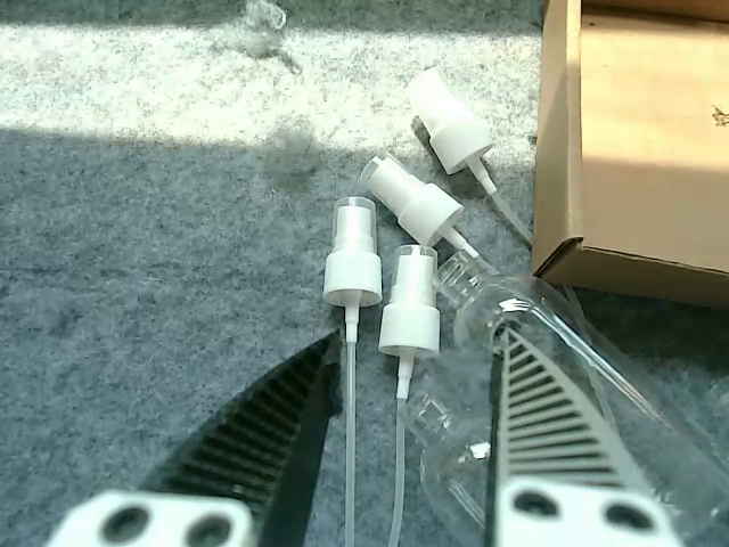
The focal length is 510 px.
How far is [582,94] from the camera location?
235 mm

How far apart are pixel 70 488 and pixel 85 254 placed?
0.093 m

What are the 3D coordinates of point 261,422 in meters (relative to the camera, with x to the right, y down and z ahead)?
(-0.020, 0.030, 0.103)

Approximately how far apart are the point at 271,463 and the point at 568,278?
145 millimetres

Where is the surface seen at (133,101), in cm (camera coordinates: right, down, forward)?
(-10.8, -8.0, 24.3)

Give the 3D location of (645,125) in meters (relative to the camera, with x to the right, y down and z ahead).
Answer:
(0.125, -0.065, 0.230)

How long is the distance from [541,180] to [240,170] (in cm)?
13.0

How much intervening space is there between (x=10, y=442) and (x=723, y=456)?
267 mm

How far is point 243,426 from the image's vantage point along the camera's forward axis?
101 mm

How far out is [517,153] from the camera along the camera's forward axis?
9.06 inches

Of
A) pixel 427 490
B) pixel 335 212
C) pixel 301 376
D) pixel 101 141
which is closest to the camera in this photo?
pixel 301 376

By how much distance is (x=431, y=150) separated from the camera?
0.231 metres

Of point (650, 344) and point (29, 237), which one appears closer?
point (650, 344)

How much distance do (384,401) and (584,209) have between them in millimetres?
116

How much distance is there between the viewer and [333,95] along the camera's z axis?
24.2 centimetres

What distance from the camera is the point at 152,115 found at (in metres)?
0.241

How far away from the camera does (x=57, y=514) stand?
0.188 meters

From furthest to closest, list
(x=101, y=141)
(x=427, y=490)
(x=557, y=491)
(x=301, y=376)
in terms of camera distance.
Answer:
1. (x=101, y=141)
2. (x=427, y=490)
3. (x=301, y=376)
4. (x=557, y=491)

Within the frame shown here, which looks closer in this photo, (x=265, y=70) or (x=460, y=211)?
(x=460, y=211)

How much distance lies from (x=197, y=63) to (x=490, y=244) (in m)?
0.164

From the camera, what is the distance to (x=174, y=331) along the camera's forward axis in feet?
0.683

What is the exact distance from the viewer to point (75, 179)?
231mm

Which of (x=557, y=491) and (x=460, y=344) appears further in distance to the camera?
(x=460, y=344)
